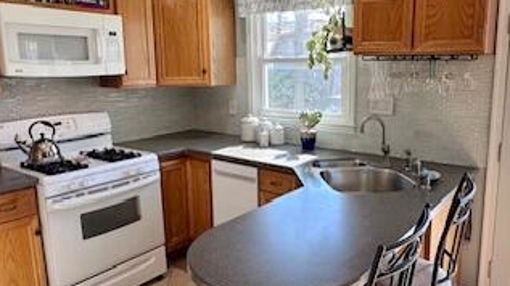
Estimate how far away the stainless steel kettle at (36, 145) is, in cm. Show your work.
Edges: (14, 142), (56, 142)
Real span ~ 26.4 cm
Apparent span = 56 - 14 = 42 px
Focal length ~ 430 px
Depth = focal length * real span / apparent span = 430 * 26.4 / 42 = 270.3 cm
